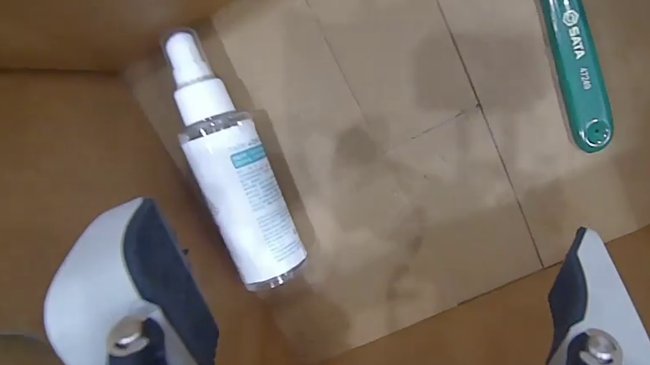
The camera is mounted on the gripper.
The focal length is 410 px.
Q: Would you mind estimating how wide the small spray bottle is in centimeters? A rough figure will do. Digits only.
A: 4
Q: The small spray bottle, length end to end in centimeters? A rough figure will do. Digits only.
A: 14
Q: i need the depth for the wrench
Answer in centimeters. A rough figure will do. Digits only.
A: 20
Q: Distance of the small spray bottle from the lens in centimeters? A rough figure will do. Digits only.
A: 21
